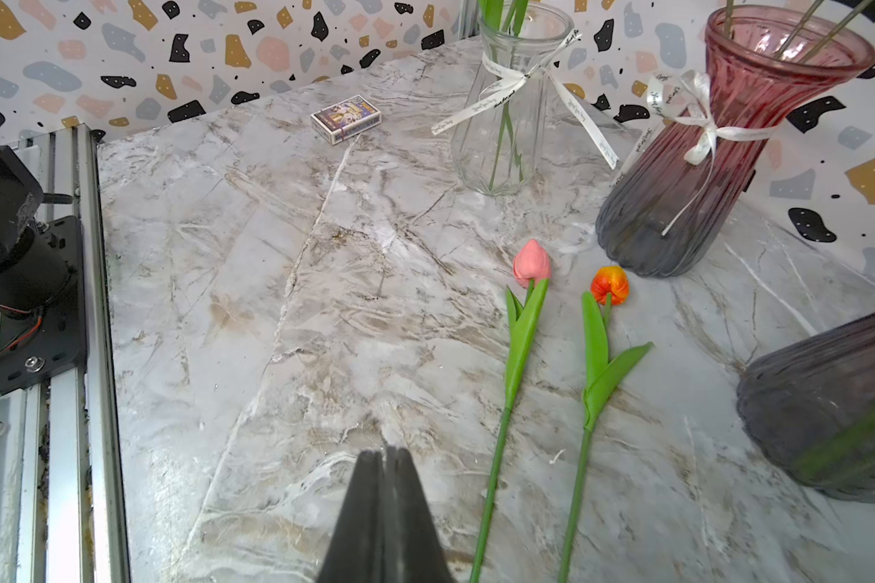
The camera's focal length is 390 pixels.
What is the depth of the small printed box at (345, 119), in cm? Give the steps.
Physical size ≈ 9.4 cm
Edges: (319, 131), (374, 106)
Size in the image = √((374 − 319)² + (131 − 106)²) = 60 px
Depth = focal length × physical size ÷ size in the image = 390 × 9.4 ÷ 60 = 61.1 cm
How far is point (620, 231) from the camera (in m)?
0.400
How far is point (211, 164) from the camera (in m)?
0.537
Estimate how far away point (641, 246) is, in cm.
38.5
